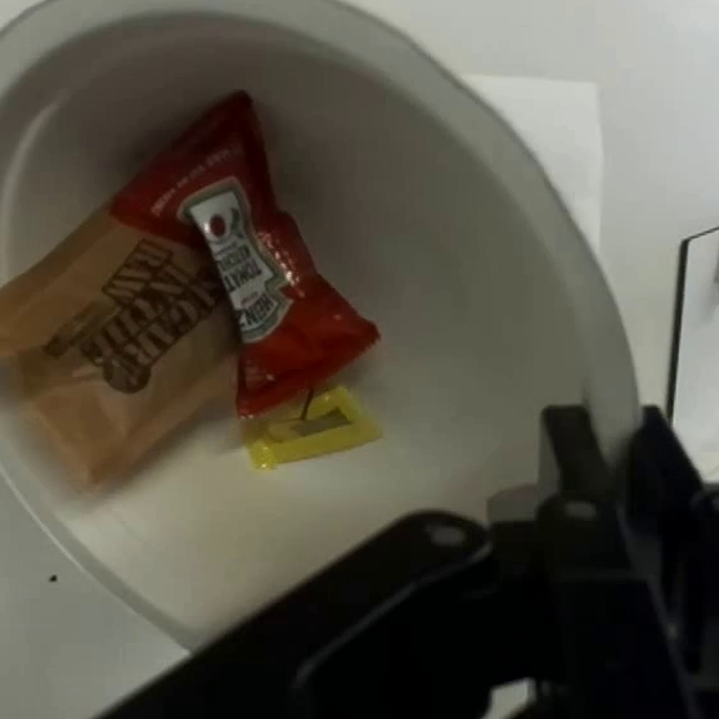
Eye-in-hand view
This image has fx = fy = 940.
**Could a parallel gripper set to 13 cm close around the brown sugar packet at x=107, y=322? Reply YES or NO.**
YES.

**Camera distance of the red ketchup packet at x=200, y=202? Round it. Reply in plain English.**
In this image, the depth of the red ketchup packet at x=200, y=202 is roughly 20 cm.

